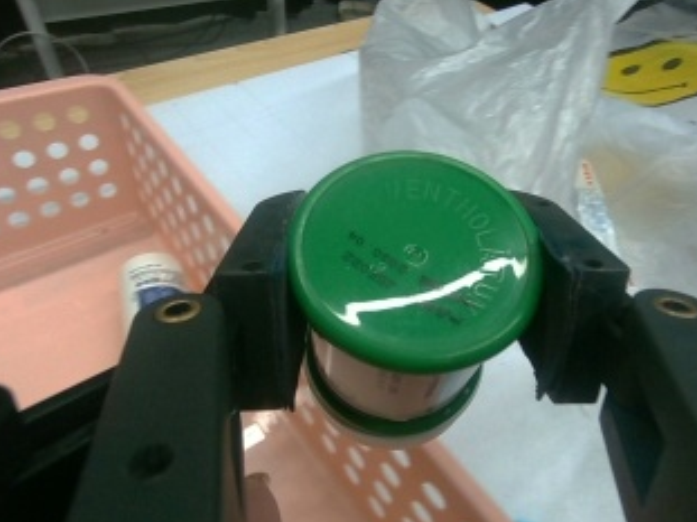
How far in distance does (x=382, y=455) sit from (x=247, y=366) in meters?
0.10

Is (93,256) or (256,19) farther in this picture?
(256,19)

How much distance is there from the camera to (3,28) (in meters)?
1.39

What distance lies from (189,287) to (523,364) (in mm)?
182

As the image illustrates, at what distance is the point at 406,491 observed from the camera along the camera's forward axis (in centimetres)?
15.0

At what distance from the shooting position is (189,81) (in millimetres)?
441

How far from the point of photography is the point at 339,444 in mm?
182

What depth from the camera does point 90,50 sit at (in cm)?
166.8

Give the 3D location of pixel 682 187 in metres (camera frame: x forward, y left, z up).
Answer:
(0.356, -0.256, 0.057)

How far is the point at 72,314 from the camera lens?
0.25 m

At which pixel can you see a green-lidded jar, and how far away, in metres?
(411,287), 0.066 metres

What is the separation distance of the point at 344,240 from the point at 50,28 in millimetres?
1729

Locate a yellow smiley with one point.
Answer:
(662,66)

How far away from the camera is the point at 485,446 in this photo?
0.22 metres

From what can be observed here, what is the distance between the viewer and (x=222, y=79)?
1.446 feet

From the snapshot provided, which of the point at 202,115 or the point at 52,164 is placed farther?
the point at 202,115

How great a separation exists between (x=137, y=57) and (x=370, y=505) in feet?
6.10

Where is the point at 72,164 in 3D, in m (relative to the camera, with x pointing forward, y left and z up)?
(0.262, 0.144, 0.050)

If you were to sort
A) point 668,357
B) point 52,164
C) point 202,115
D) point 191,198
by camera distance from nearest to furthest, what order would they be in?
point 668,357 → point 191,198 → point 52,164 → point 202,115
